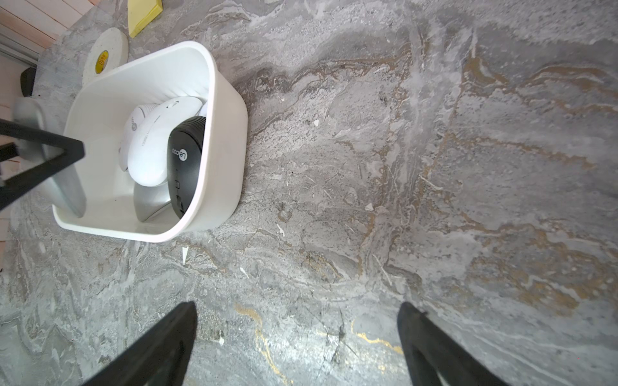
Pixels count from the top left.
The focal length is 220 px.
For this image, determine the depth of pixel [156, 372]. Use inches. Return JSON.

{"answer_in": 2.8}

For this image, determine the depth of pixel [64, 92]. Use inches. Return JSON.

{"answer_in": 18.0}

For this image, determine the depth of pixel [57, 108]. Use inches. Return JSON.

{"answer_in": 18.1}

